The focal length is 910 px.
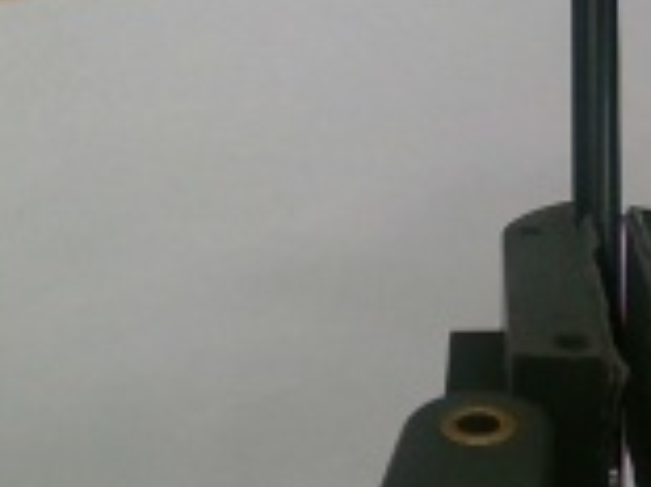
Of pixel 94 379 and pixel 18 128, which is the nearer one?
pixel 94 379

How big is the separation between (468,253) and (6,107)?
0.169 m

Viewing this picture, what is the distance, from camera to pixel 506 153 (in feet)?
1.152

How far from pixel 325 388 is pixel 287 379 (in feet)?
0.034

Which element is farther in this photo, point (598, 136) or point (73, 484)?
point (73, 484)

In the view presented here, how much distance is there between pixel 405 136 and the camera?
1.165 ft

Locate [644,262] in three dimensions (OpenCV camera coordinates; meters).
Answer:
(0.032, 0.002, 0.088)

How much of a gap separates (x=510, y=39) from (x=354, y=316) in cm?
20.4

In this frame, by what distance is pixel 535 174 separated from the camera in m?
0.343

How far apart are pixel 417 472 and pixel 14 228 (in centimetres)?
25.3

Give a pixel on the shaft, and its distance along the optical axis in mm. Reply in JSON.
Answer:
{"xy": [590, 6], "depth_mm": 99}

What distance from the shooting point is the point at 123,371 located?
0.256 metres

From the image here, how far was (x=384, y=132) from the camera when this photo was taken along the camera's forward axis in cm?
35.5

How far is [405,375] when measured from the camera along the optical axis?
10.24 inches

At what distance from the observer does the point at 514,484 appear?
0.063 metres

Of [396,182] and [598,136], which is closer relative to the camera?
[598,136]

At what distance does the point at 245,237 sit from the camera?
0.302m

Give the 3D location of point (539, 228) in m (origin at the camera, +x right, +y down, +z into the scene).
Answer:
(0.023, -0.002, 0.096)
